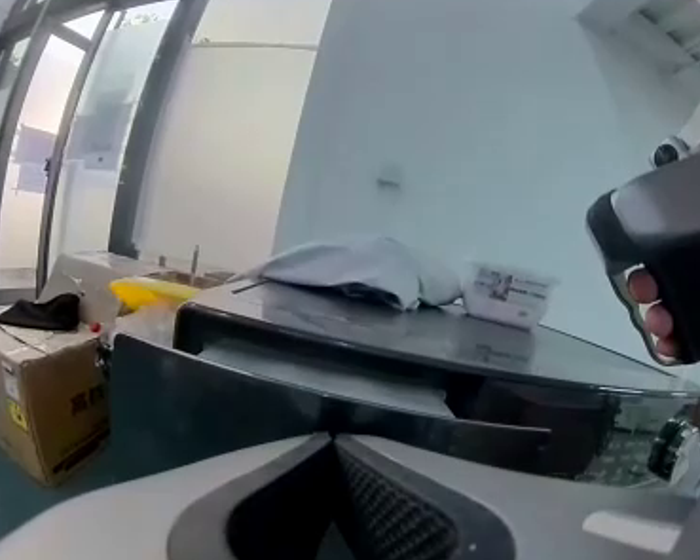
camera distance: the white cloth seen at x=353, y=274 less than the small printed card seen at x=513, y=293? yes
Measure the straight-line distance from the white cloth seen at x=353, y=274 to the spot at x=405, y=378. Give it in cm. 18.7 cm
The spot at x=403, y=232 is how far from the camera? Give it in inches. 40.1 in
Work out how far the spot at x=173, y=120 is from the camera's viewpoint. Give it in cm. 127.2 cm
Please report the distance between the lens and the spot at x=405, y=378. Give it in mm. 169 mm
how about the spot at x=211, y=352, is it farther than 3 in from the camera yes
